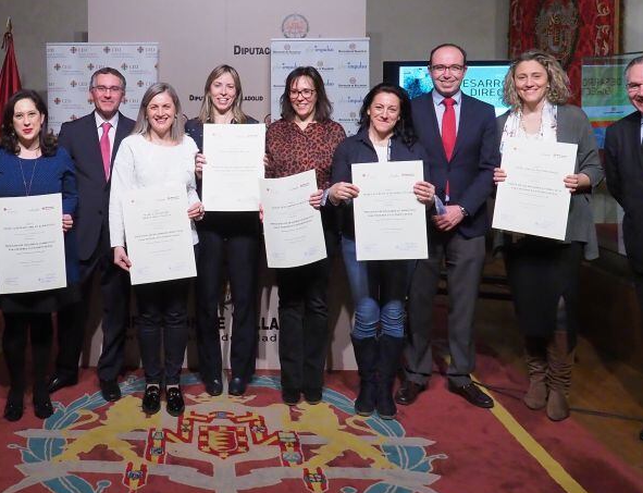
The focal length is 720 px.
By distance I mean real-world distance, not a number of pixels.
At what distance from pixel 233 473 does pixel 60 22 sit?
580 cm

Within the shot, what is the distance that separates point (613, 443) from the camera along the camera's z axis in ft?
11.3

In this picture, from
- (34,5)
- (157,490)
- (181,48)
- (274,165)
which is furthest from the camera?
(34,5)

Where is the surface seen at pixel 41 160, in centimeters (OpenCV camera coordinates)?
(-124, -38, 307)

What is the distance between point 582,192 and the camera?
3.37 metres

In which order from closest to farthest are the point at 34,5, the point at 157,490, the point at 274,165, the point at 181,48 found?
the point at 157,490, the point at 274,165, the point at 181,48, the point at 34,5

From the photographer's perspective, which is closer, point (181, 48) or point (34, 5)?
point (181, 48)

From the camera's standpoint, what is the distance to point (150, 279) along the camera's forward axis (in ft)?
10.3

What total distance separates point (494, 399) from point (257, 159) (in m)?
1.75

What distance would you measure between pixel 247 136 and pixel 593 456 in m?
2.00

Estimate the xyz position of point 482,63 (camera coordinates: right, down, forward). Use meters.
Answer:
(1.37, -1.58, 6.27)

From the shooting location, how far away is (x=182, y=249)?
125 inches

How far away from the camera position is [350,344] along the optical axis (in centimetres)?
413

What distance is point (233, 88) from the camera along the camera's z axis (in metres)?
3.34

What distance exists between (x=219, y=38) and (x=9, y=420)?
367cm

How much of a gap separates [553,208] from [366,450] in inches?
51.7

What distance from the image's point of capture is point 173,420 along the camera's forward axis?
339cm

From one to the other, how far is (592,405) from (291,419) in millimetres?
1522

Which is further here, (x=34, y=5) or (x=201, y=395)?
(x=34, y=5)

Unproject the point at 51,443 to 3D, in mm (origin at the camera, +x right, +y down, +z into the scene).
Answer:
(-1177, 854, 3127)

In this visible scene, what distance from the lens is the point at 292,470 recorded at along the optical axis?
302 centimetres

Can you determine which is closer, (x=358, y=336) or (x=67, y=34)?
(x=358, y=336)

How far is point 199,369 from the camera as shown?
399cm
